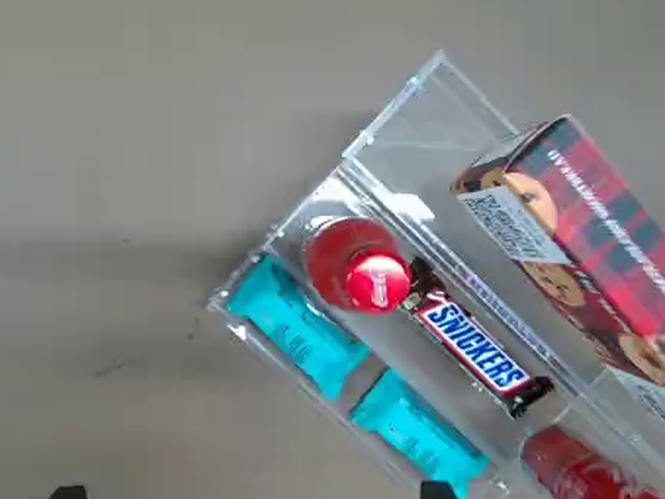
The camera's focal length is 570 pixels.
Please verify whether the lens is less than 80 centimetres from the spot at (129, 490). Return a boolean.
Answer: True
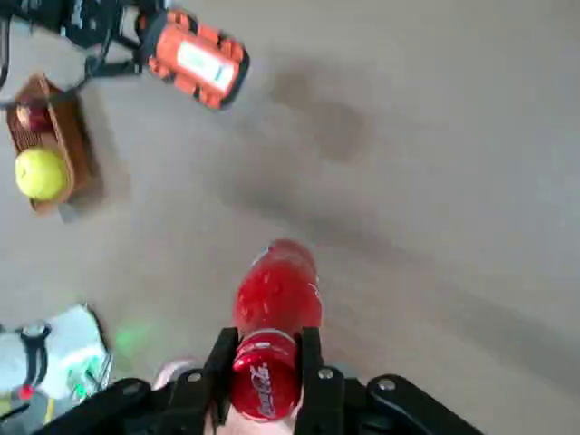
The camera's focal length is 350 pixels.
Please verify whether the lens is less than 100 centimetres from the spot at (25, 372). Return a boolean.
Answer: True
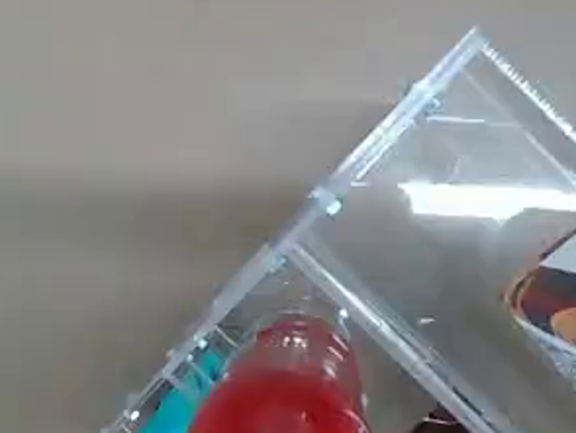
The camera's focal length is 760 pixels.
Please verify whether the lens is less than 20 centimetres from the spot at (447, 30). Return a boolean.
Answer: False
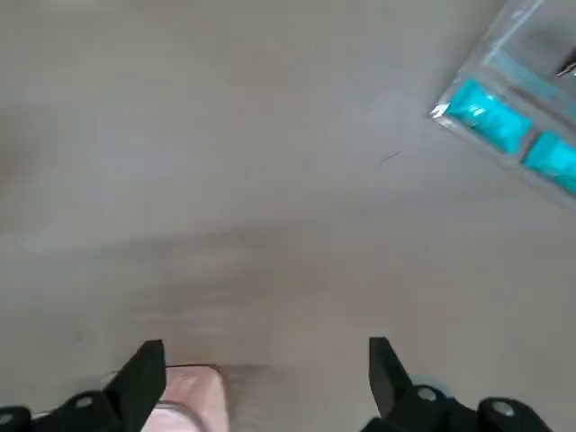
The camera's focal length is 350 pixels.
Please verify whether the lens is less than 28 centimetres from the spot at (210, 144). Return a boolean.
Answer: False
